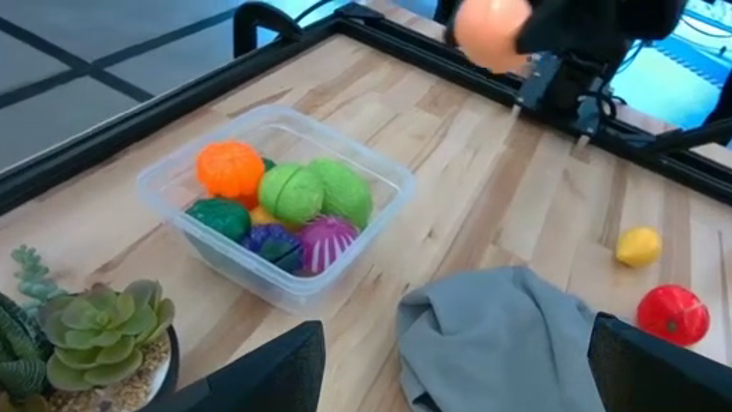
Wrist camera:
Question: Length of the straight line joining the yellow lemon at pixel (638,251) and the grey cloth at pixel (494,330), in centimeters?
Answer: Roughly 23.7 cm in a straight line.

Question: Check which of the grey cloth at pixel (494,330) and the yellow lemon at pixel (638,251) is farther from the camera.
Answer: The yellow lemon, I'd say.

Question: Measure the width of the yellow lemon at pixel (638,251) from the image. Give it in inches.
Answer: I'd estimate 1.8 in.

